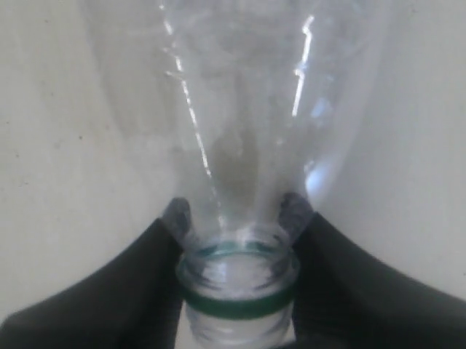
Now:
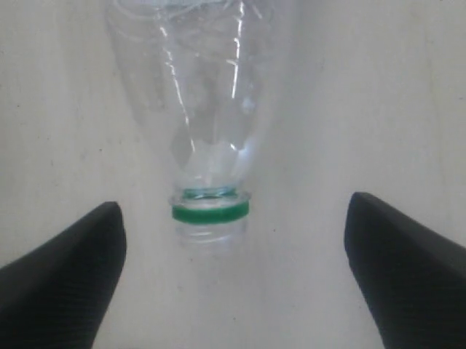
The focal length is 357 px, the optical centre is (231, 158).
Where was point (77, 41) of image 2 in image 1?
out of view
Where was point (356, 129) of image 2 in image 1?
[456, 92]
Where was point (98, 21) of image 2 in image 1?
out of view
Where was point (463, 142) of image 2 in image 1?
out of view
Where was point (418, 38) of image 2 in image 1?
out of view
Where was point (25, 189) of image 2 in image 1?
out of view
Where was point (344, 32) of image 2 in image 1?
out of view
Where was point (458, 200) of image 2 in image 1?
out of view
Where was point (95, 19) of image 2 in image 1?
out of view
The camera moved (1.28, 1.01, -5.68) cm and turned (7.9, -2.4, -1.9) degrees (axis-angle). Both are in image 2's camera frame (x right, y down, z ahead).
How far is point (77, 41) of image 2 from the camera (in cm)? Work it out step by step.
In image 1: out of view, so can't triangulate
Estimated depth ~ 19.5 cm
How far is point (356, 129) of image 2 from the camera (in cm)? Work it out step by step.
In image 1: (456, 92)
Lens distortion: small
Corrected for the turn = (456, 92) rotated by (-7.9, 2.4, 1.9) degrees = (475, 149)
Disparity in x = 475 - 356 = 119 px
Pixels from centre = 475 - 231 = 244 px
Depth = (focal length * move right - pixels from centre * move ahead) / disparity = (357 * 1.28 - 244 * (-5.68)) / 119 = (456.96 - (-1385.92)) / 119 = 1842.88 / 119 = 15.5 cm
